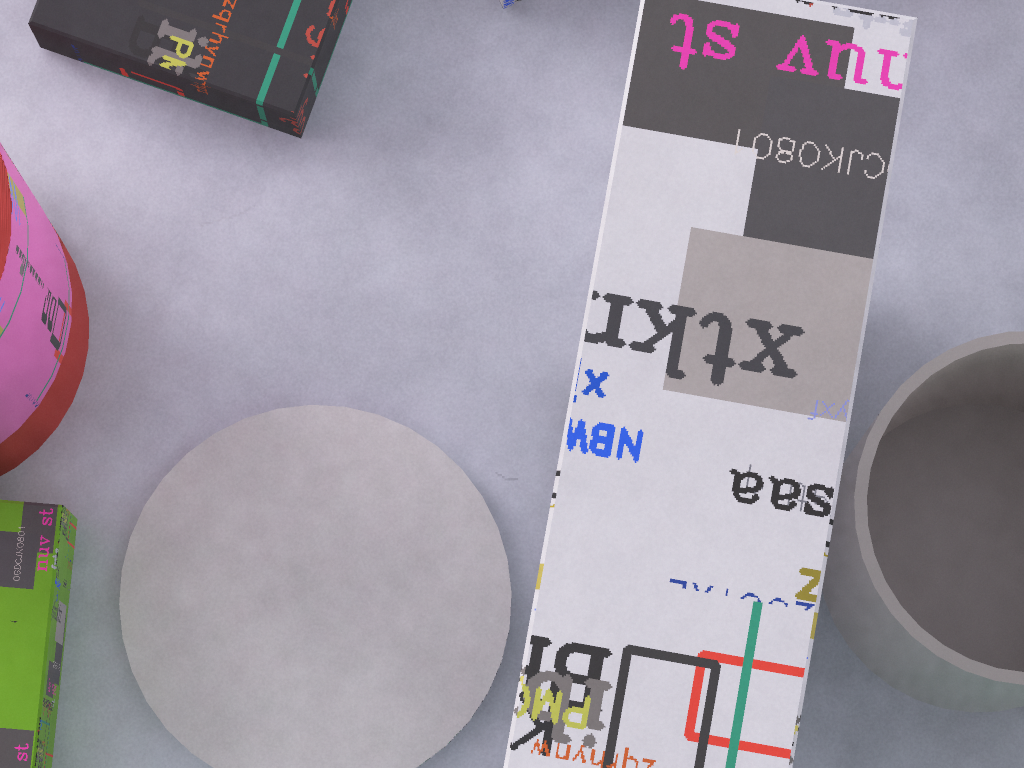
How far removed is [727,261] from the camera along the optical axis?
699 millimetres

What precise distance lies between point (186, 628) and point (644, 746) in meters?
0.291

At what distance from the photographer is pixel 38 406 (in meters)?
0.928

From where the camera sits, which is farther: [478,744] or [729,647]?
[478,744]

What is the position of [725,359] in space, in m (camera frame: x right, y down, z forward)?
(0.041, -0.005, 0.696)

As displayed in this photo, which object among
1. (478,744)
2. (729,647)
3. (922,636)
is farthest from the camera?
(478,744)

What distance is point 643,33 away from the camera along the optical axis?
2.314ft

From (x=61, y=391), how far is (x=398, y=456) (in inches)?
3.54

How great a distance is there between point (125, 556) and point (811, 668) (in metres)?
0.182

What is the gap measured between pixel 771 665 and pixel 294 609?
11.36 inches

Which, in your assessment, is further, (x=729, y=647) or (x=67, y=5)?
(x=67, y=5)

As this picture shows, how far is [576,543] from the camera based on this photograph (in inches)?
27.18

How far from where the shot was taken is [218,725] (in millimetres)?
951

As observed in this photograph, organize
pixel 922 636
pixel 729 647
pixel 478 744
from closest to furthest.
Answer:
pixel 729 647 < pixel 922 636 < pixel 478 744

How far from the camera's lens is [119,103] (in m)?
0.980

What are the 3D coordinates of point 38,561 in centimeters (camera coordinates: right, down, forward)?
(-12.0, 4.5, 92.8)

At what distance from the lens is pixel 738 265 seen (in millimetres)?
698

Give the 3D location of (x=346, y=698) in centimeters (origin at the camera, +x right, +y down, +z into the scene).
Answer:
(-4.3, 8.2, 95.2)

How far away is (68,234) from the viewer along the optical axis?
3.197 ft

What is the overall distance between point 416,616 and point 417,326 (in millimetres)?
78

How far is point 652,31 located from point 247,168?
28.9cm

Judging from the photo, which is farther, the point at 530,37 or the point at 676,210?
the point at 530,37

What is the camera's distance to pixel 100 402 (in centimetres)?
96.8
